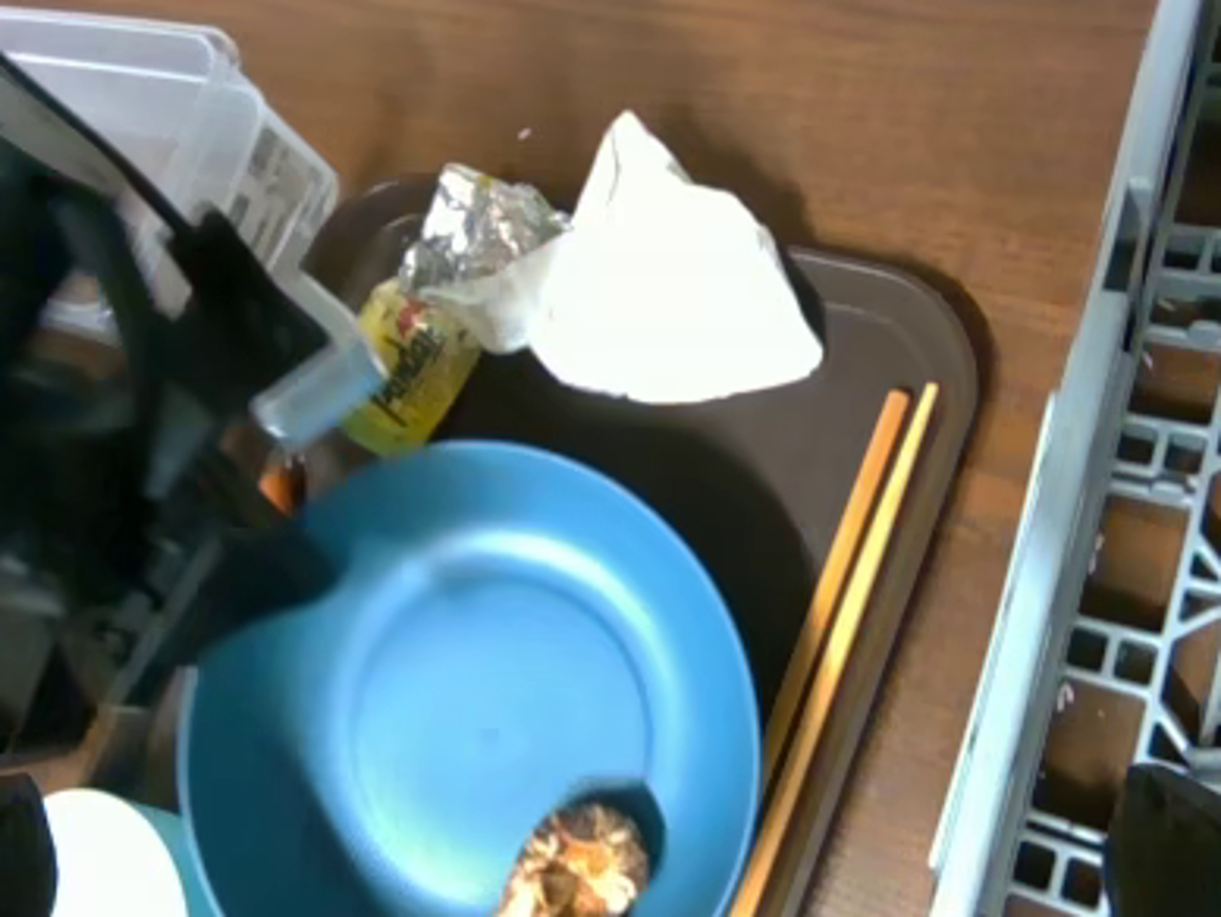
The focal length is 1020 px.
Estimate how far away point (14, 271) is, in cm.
22.5
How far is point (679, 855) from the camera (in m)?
0.339
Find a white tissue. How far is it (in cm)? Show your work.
Position in the image: (673, 328)
Edges: (573, 228), (768, 387)
Span in pixels = √((768 - 573)² + (387 - 228)²) = 252 px
Physical span ≈ 9.8 cm
Distance from the camera = focal length · physical span / span in pixels = 1020 · 9.8 / 252 = 39.7 cm
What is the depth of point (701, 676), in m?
0.344
